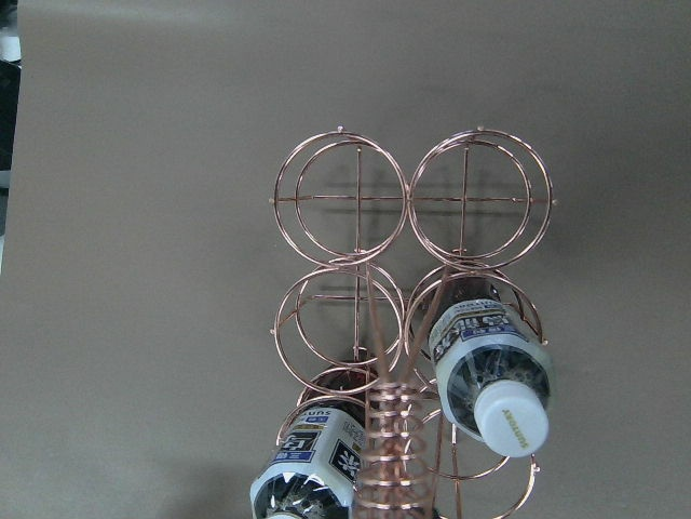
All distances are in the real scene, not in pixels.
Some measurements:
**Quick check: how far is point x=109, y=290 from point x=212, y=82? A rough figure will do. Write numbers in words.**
two hundred fifteen millimetres

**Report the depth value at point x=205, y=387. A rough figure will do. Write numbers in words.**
four hundred sixty-eight millimetres

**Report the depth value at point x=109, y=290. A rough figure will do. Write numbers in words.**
four hundred seventy-five millimetres

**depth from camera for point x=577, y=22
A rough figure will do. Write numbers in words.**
four hundred four millimetres

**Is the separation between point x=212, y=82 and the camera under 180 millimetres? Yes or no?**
no

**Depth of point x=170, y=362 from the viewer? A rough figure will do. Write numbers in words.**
four hundred seventy-one millimetres

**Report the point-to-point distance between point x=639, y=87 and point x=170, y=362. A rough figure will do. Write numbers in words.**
four hundred sixty-nine millimetres

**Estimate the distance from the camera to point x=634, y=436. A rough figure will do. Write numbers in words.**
four hundred twenty millimetres

